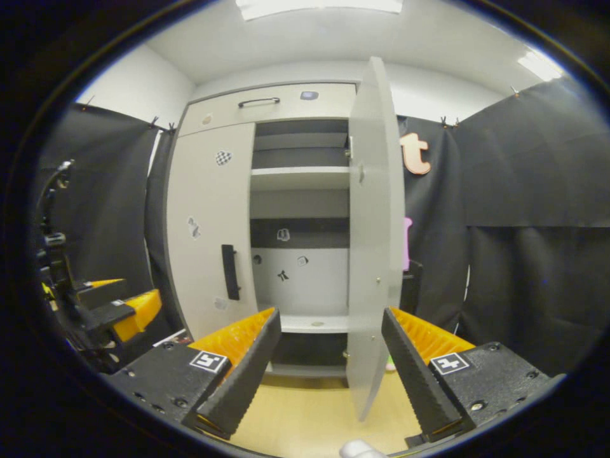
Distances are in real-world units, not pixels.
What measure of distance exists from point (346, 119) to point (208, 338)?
1.263ft

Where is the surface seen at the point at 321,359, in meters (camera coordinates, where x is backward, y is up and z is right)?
(-0.447, -0.400, 0.032)

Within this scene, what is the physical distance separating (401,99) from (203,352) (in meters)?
1.164

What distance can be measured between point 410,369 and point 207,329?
0.419 m

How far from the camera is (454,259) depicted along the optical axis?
657mm

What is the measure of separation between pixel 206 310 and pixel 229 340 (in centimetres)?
32.5

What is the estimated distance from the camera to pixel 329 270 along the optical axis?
21.25 inches

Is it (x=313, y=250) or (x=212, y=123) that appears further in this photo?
(x=313, y=250)

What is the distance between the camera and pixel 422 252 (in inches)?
26.51

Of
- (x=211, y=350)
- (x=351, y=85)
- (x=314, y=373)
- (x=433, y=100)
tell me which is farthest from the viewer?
(x=433, y=100)

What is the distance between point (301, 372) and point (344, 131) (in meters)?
0.668

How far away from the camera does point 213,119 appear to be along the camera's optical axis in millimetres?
331

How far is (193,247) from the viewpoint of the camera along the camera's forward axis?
0.345 m

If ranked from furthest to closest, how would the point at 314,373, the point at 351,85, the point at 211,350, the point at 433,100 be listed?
the point at 433,100 → the point at 314,373 → the point at 351,85 → the point at 211,350

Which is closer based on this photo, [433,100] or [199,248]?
[199,248]

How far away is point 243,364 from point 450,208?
85.5 centimetres

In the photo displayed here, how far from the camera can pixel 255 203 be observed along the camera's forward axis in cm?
54.3

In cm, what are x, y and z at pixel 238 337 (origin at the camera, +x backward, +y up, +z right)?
(-9.5, -6.8, -3.9)

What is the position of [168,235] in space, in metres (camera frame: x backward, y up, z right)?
(-0.345, -0.011, -0.278)

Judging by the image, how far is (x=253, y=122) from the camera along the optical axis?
0.327m

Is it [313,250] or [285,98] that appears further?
[313,250]

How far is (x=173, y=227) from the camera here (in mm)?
344

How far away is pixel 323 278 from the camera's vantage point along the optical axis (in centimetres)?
54.3
